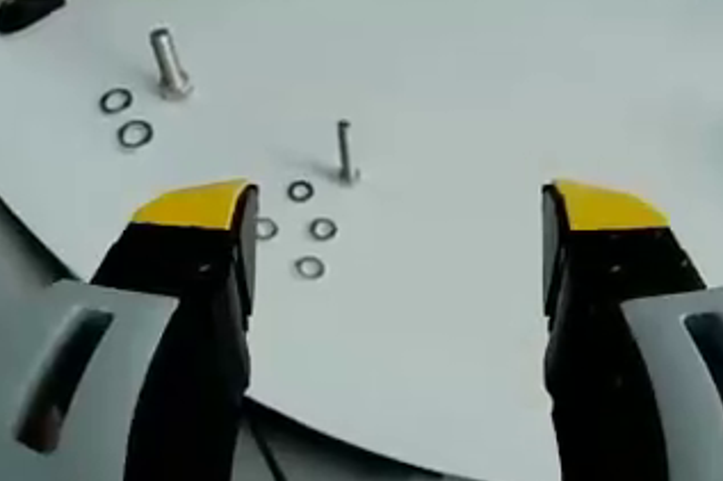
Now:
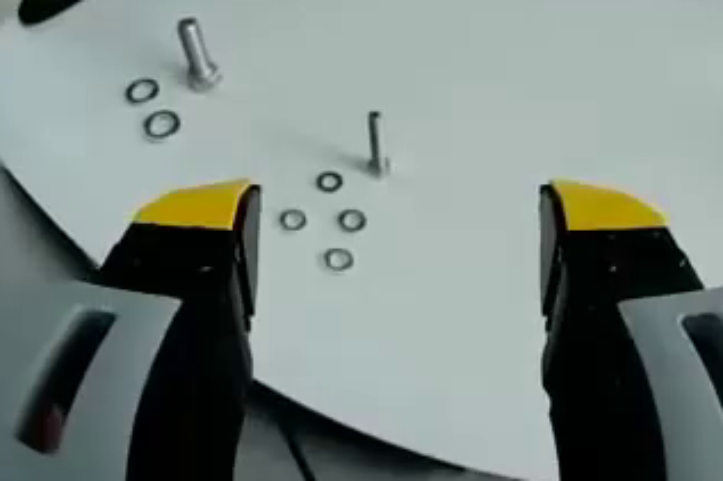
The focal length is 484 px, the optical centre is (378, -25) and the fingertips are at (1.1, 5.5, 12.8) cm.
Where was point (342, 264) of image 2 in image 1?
[314, 273]
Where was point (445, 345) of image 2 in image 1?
[421, 351]
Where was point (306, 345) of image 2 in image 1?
[286, 351]
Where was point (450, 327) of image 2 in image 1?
[425, 333]
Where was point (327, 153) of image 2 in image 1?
[298, 162]
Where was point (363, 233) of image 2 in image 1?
[335, 242]
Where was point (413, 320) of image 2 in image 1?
[388, 327]
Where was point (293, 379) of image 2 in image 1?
[271, 386]
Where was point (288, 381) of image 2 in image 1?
[265, 388]
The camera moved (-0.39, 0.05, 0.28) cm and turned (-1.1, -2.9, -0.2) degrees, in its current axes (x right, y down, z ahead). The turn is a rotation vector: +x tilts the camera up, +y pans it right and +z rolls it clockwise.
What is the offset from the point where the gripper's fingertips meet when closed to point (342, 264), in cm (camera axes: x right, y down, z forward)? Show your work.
Match in image 1: (314, 273)
Lens distortion: too large to triangulate
Estimated depth ≈ 26.5 cm
Right of the camera ≈ -2.2 cm
Down from the camera ≈ 18.3 cm
Offset = (right, down, depth) - fingertips = (-2.2, 18.3, 26.5) - (1.1, 5.5, 12.8) = (-3.3, 12.8, 13.7) cm
If I closed now, would that point be between the fingertips? no
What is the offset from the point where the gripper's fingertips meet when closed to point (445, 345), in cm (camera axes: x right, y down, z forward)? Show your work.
Match in image 1: (421, 351)
Lens distortion: too large to triangulate
Estimated depth ≈ 21.4 cm
Right of the camera ≈ 3.8 cm
Down from the camera ≈ 21.1 cm
Offset = (right, down, depth) - fingertips = (3.8, 21.1, 21.4) - (1.1, 5.5, 12.8) = (2.7, 15.6, 8.6) cm
If I closed now, would that point be between the fingertips? no
